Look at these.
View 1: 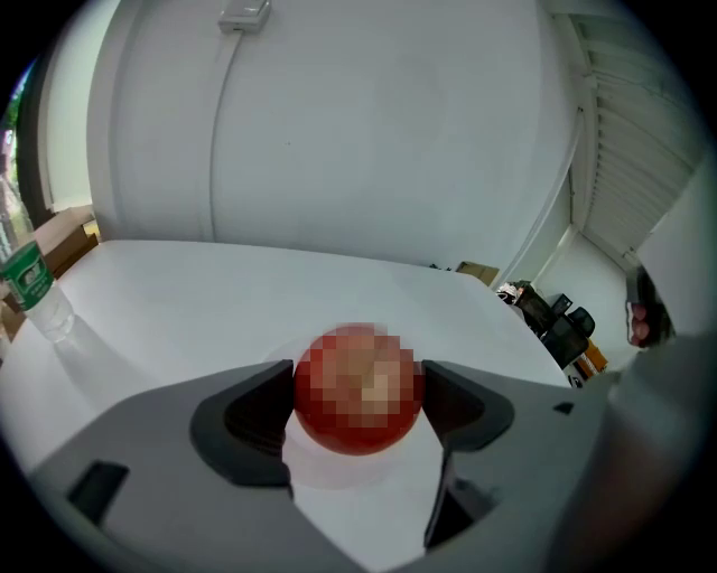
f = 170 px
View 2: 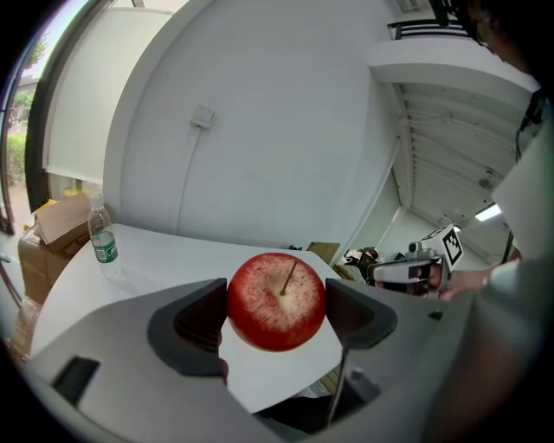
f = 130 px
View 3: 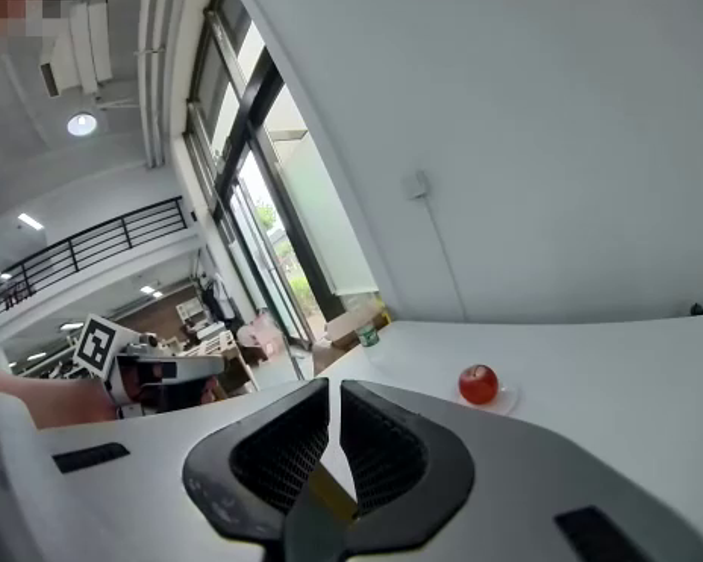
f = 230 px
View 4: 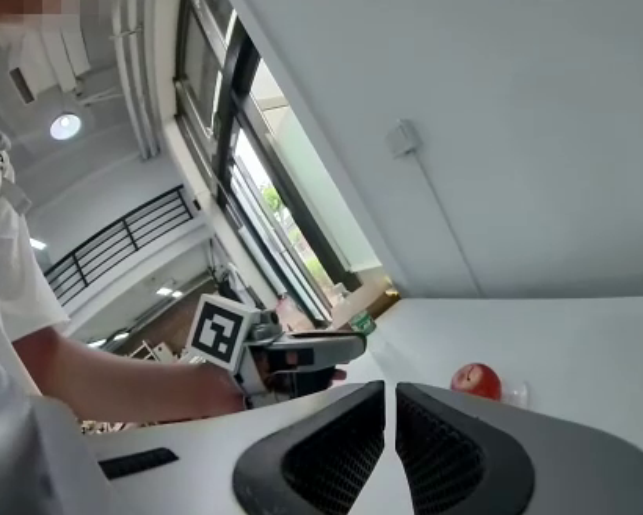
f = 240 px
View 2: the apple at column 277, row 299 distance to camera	0.069 m
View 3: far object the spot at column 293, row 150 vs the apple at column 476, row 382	the spot at column 293, row 150
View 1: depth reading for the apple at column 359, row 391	0.065 m
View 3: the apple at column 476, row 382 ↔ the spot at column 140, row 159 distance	6.239 m
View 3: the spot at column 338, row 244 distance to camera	1.639 m
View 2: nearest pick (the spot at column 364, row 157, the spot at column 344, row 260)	the spot at column 364, row 157
